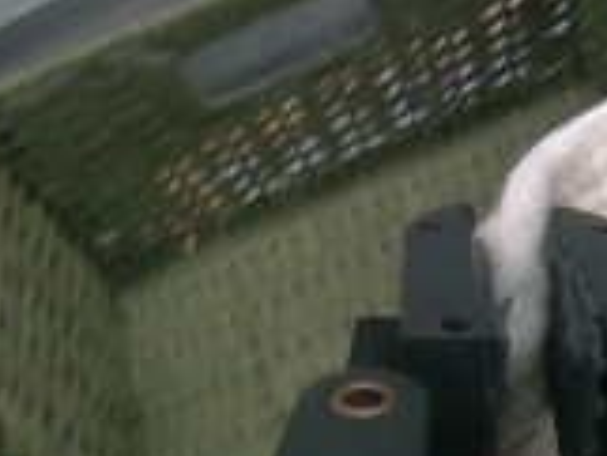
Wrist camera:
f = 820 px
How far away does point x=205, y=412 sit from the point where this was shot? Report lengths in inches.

approximately 14.0 in

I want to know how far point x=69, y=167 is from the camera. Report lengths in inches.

approximately 14.6 in

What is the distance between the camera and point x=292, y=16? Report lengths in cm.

approximately 35.7 cm

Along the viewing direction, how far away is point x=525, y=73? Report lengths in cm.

approximately 38.9 cm

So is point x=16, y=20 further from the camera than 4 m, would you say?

no

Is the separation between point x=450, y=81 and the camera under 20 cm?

no

